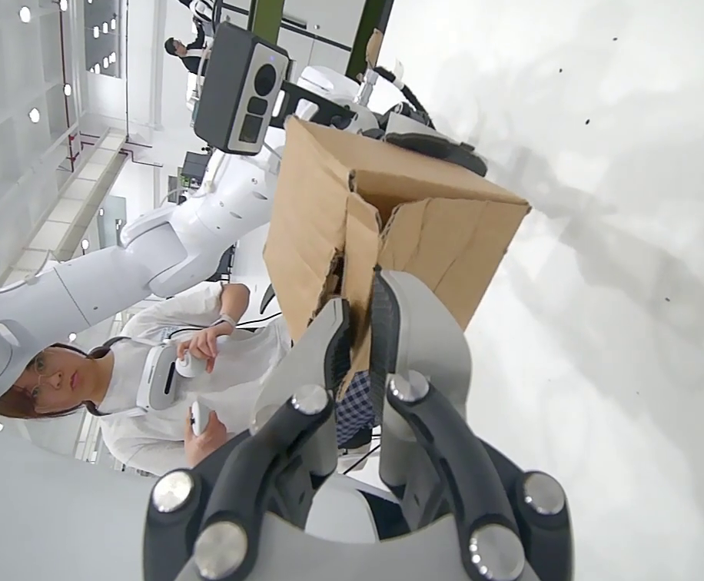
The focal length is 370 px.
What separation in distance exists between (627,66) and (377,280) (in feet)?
0.77

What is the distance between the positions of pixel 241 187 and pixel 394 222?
0.32 metres

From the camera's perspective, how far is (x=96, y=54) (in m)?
5.41

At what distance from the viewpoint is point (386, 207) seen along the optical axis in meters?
0.14

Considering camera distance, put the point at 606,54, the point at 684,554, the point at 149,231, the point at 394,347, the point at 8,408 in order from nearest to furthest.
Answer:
the point at 394,347 < the point at 684,554 < the point at 606,54 < the point at 149,231 < the point at 8,408

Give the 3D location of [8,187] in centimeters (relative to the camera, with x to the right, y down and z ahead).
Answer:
(-441.8, -133.0, 461.9)

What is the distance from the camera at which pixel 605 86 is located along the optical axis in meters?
0.22

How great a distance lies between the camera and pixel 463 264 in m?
0.17

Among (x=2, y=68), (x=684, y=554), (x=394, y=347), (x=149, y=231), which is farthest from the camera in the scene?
(x=2, y=68)

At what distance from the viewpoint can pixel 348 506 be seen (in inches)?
18.17

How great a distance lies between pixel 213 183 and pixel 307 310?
0.33 metres

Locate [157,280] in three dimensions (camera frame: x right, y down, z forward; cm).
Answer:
(-25.2, -1.4, 47.5)

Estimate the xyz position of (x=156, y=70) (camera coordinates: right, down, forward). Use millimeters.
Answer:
(-2918, -3264, 5383)

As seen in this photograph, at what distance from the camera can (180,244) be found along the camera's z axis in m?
0.46

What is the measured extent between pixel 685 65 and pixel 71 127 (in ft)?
24.39

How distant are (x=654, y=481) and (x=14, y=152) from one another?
6.64m

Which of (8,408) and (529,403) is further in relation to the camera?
(8,408)

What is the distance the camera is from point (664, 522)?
176 mm

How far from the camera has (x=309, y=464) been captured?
0.08 metres

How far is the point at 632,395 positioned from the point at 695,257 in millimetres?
85

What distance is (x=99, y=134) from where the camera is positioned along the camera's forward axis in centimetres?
585.9

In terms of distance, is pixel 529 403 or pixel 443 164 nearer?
pixel 443 164
